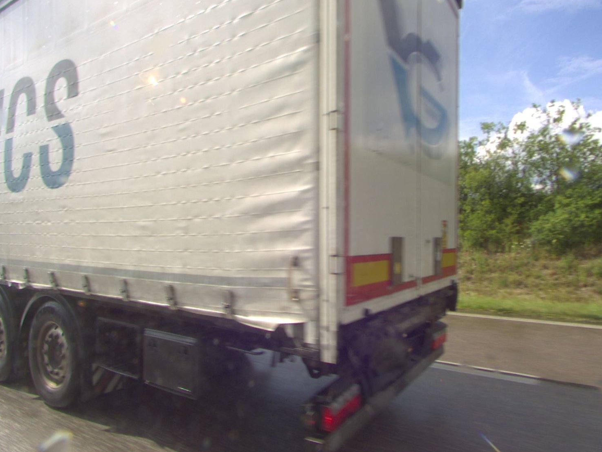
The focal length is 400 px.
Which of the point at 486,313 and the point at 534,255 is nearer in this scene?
the point at 486,313

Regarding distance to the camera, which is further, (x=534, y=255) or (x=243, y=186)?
(x=534, y=255)

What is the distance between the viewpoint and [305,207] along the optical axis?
6.93 feet

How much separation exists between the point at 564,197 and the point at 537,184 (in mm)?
1941

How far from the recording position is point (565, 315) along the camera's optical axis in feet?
24.8

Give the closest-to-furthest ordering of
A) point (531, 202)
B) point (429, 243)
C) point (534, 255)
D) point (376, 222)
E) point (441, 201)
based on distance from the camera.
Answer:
point (376, 222) → point (429, 243) → point (441, 201) → point (534, 255) → point (531, 202)

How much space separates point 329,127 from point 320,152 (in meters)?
0.12

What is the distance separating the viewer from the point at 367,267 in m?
1.89

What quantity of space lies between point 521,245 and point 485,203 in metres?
2.04

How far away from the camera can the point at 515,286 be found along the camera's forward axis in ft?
42.1

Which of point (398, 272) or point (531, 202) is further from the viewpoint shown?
point (531, 202)

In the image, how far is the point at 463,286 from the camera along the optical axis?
11.1ft

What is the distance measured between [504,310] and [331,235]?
7.53m

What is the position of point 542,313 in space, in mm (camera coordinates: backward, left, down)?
(-7771, -4769, 1656)

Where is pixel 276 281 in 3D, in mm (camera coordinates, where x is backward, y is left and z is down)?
(-2173, 133, 288)

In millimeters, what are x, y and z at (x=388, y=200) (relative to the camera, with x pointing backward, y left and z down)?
(-2005, -439, -124)

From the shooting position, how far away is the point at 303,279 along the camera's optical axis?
2075mm

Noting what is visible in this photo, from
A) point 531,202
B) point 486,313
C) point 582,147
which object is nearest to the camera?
point 486,313

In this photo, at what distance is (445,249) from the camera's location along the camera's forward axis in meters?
2.93

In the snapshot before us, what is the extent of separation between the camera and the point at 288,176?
7.15ft

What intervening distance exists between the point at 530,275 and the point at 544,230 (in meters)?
1.92

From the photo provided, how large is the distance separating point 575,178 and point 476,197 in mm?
13705

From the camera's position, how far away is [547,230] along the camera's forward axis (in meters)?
13.7
